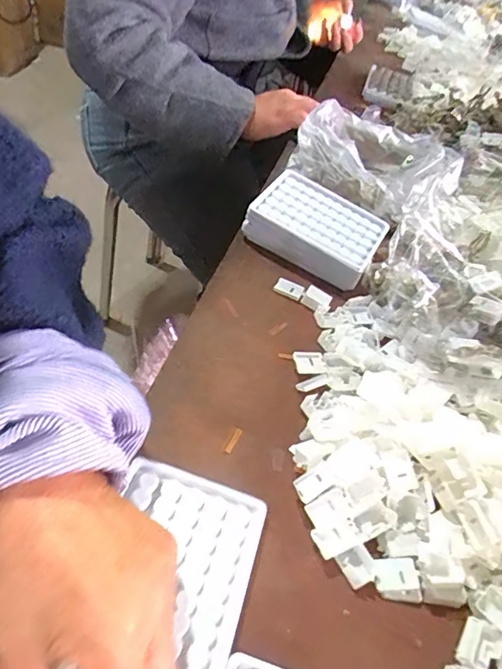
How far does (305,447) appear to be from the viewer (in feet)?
1.131

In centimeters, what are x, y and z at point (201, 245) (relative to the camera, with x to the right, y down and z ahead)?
(-8.7, -15.5, 84.2)

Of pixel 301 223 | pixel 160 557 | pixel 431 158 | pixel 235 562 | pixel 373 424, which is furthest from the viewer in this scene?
pixel 431 158

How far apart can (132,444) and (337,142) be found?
0.426 meters

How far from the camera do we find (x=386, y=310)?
1.551 ft

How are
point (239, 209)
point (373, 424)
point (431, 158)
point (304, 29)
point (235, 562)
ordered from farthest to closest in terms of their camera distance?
1. point (304, 29)
2. point (239, 209)
3. point (431, 158)
4. point (373, 424)
5. point (235, 562)

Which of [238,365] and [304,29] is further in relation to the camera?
[304,29]

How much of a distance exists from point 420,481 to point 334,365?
0.121 metres

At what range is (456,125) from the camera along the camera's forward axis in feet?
2.394

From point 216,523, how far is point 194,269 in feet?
2.074

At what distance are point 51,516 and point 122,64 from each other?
0.577 metres

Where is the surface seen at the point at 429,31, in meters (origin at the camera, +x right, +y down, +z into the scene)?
(0.445, -0.756, 1.204)

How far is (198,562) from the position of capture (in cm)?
29.6

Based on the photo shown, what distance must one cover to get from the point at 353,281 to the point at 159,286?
44.42 inches

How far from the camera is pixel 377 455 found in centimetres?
34.1

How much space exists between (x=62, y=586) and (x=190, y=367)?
20.7cm

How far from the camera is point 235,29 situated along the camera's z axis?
0.813 metres

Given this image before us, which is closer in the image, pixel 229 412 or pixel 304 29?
pixel 229 412

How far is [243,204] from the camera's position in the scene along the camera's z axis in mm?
739

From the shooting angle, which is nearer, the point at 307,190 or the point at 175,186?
the point at 307,190

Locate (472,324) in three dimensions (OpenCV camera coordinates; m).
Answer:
(0.190, -0.009, 0.414)

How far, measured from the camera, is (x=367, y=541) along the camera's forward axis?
1.061 ft

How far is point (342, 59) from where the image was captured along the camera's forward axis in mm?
913
